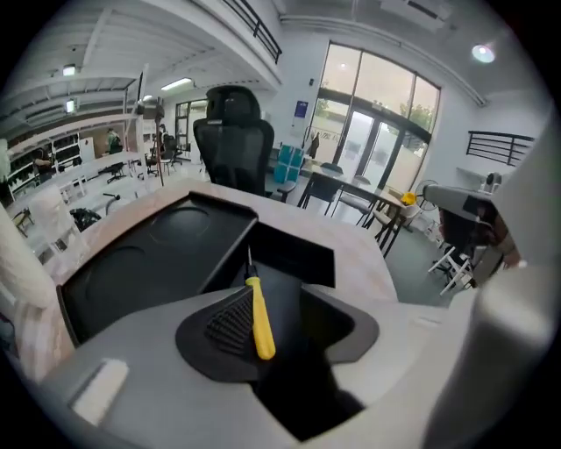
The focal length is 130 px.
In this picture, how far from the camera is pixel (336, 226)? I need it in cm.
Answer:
39.3 cm
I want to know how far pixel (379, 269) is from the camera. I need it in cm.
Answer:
27.0 cm
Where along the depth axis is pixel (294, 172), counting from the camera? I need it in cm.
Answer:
306.6 cm
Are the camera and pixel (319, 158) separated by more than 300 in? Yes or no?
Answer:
no
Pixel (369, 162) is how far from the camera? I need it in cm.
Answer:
325.9 cm
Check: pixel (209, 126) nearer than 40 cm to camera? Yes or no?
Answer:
no
